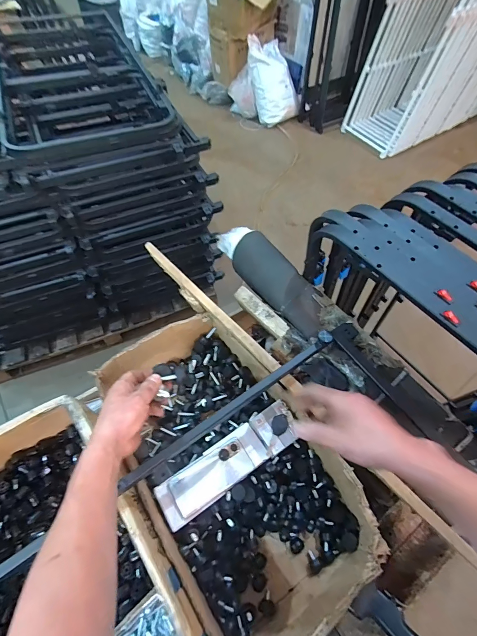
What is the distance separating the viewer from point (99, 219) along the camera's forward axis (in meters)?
1.092

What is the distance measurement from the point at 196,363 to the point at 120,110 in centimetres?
118.9

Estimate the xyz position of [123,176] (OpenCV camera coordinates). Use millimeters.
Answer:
(-371, -455, 1035)

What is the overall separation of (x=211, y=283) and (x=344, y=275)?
772 millimetres

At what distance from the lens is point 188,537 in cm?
58.7

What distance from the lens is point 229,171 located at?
7.444 feet

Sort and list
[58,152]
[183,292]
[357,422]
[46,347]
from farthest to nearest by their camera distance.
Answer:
[46,347] > [58,152] > [183,292] > [357,422]

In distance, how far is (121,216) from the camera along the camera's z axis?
1.115 m

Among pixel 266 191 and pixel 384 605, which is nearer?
pixel 384 605

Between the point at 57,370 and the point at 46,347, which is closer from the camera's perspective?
the point at 46,347

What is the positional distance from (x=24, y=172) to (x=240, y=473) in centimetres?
98.7

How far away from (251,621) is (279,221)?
2104 mm

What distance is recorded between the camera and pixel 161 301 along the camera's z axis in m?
1.482

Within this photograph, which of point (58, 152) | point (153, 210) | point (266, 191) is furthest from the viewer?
point (266, 191)

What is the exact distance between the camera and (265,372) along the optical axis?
0.682m

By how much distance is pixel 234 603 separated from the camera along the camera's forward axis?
0.565 metres

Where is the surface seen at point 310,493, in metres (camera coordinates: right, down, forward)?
(0.144, 0.352, 0.644)

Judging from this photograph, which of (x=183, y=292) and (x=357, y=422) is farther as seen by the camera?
(x=183, y=292)

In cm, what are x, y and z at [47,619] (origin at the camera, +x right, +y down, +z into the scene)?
(-16.7, 26.3, 28.0)

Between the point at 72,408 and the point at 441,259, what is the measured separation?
2.322 feet

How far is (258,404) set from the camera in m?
0.729

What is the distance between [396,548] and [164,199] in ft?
3.854

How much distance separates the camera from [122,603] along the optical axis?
53.6cm
